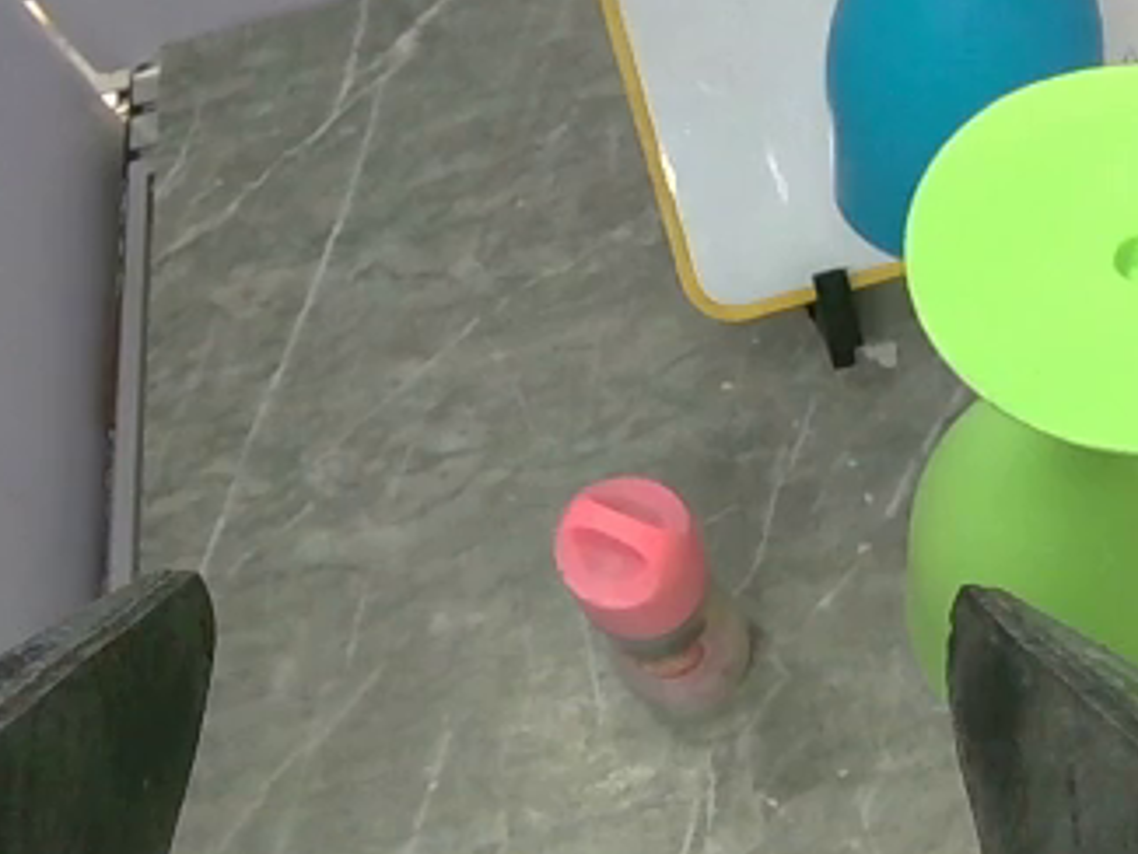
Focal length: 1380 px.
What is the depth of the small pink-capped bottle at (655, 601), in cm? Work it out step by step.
Actual size ≈ 3.7 cm
Edges: (600, 629), (710, 575)
Size in the image = √((710 - 600)² + (629 - 575)²) = 123 px
Depth = focal length × actual size / size in the image = 1380 × 3.7 / 123 = 41.5 cm
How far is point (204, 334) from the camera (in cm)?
62.7
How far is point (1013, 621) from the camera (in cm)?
13.8
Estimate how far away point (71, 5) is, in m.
0.68
